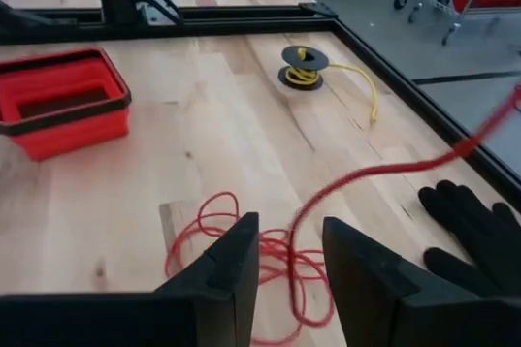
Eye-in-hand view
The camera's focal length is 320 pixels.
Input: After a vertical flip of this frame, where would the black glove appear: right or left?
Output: Right.
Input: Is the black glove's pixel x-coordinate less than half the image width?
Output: No.
